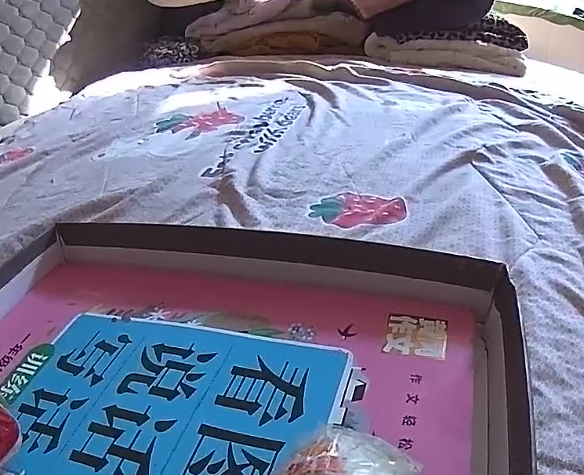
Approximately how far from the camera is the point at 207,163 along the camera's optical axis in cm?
46.0

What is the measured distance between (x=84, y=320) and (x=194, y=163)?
234 mm

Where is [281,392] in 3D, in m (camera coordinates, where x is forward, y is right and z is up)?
(0.202, -0.005, -0.067)

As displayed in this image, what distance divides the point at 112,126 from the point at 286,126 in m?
0.244

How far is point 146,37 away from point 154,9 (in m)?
0.098

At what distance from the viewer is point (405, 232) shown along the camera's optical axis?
0.335 meters

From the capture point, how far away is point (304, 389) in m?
0.203

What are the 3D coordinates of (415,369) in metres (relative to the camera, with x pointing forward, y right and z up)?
(0.209, 0.057, -0.060)

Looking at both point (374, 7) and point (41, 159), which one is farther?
point (374, 7)

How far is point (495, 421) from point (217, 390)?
0.121 metres

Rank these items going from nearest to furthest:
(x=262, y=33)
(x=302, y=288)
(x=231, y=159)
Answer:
(x=302, y=288) < (x=231, y=159) < (x=262, y=33)

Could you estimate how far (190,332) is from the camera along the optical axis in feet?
0.800

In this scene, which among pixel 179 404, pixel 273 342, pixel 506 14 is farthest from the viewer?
pixel 506 14

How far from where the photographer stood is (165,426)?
0.616 ft

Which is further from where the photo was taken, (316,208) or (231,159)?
(231,159)

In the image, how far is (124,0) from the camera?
3.796 feet

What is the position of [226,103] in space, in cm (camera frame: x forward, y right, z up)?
(65.4, -9.3, 19.0)

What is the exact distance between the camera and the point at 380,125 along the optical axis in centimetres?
53.7

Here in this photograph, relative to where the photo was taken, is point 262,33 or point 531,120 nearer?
point 531,120

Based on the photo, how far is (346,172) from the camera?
0.427 meters

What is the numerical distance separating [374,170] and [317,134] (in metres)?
0.110

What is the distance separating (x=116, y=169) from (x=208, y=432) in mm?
357

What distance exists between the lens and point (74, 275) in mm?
309
